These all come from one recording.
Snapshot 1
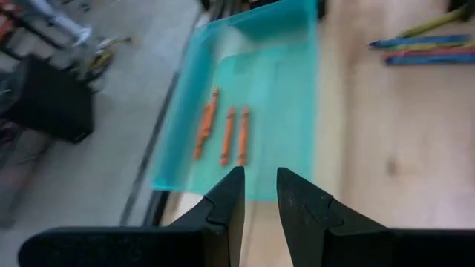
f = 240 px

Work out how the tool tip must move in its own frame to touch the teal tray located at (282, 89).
Travel 48mm right, 2mm up and 240mm forward.

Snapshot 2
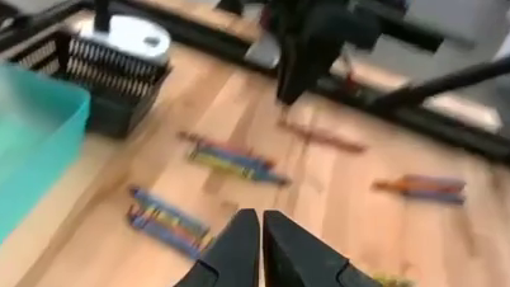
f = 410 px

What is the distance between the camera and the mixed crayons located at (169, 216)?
Close to 386mm.

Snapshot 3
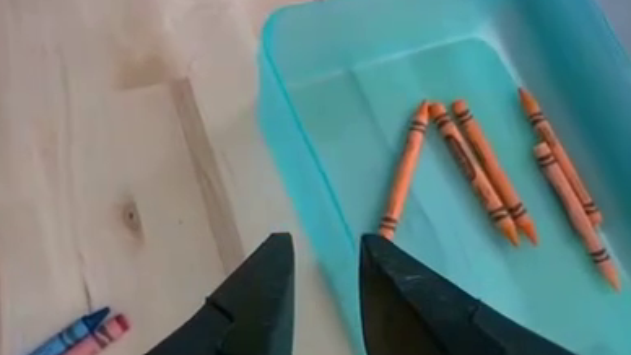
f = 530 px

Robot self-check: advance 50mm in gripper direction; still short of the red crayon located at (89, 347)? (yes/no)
yes

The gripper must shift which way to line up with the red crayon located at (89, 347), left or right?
My answer: left.

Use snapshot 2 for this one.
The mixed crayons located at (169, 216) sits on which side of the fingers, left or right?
Easy: left.

